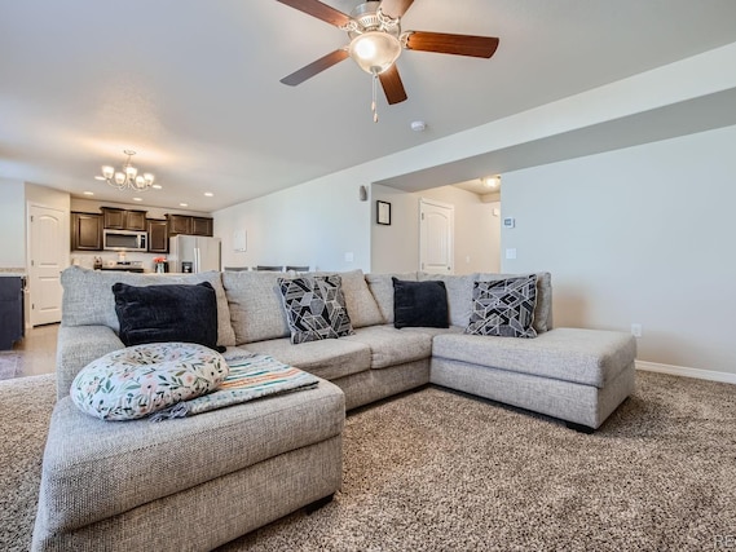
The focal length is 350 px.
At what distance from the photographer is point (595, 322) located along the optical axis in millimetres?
3532

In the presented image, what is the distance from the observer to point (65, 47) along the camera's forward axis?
2.41 m

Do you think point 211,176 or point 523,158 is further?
point 211,176

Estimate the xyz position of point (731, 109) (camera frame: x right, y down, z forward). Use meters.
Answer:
(2.67, -1.22, 2.48)

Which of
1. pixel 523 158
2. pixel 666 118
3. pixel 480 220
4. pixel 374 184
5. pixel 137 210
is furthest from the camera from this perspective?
pixel 137 210

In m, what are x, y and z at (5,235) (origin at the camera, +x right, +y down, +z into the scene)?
(-5.61, -0.62, 5.76)

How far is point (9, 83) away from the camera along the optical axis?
2.89 meters

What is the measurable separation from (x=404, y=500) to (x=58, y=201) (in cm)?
804

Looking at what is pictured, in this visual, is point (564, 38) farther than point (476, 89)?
No

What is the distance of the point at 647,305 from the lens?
322 cm

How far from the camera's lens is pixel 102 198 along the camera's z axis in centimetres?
736

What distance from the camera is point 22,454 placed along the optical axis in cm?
180

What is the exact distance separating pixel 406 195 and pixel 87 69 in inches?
148

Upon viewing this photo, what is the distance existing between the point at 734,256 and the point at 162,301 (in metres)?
4.17

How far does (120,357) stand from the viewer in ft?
4.33

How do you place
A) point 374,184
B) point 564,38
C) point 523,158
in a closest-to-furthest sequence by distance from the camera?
point 564,38, point 523,158, point 374,184

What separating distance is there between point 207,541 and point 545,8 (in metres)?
2.88

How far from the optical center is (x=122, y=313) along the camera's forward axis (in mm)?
1820

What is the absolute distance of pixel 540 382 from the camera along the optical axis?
2087 mm

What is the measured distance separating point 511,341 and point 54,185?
7644mm

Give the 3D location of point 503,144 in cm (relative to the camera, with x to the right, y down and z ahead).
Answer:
(132, -128, 337)

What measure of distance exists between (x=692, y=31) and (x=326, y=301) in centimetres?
289
